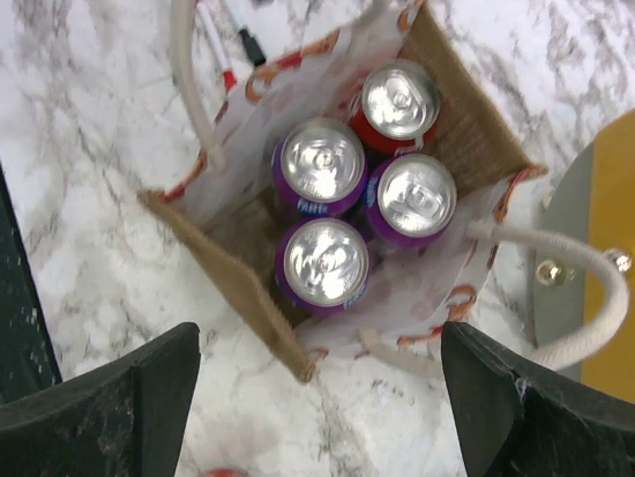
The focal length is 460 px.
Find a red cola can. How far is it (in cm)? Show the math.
Location: (394, 114)
Edge pixels: (362, 139), (432, 80)
Size in the image = √((432 - 362)² + (139 - 80)²) = 92 px
Actual size ≈ 6.1 cm
Distance from the camera = focal length · actual size / size in the image = 460 · 6.1 / 92 = 30.5 cm
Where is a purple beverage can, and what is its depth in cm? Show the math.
Location: (322, 256)
Edge pixels: (322, 218), (322, 314)
Size in the image = 314 - 218 = 96 px
Actual size ≈ 6.2 cm
Distance from the camera = focal length · actual size / size in the image = 460 · 6.2 / 96 = 29.7 cm
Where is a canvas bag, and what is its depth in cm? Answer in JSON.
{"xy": [219, 210], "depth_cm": 34.3}
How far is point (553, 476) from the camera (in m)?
0.076
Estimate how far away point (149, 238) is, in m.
0.384
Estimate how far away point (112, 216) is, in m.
0.381
